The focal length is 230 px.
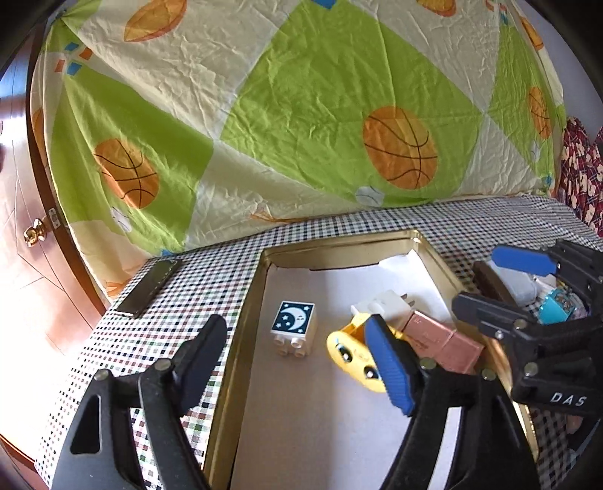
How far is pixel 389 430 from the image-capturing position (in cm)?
11.7

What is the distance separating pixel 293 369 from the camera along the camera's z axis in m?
0.180

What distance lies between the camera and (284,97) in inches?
11.61

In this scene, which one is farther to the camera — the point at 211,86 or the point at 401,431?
the point at 211,86

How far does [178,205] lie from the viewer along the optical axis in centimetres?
38.3

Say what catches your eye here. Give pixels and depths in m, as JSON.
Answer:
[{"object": "counter", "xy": [211, 279], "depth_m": 0.344}]

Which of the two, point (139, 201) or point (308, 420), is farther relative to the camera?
point (139, 201)

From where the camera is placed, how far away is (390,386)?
7.4 cm

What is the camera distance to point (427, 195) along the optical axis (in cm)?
39.6

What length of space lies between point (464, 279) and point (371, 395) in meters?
0.191

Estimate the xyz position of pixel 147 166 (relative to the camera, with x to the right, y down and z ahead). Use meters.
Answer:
(-0.268, -0.166, 0.335)

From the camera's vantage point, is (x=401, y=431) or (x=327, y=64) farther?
(x=327, y=64)

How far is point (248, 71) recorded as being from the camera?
0.266 metres

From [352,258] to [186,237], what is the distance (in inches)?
12.11

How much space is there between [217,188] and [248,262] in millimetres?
146

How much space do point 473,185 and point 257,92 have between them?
1.547 feet

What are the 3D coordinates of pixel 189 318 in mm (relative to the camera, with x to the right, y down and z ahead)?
(-137, 79, 271)

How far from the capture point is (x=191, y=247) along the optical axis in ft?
1.377
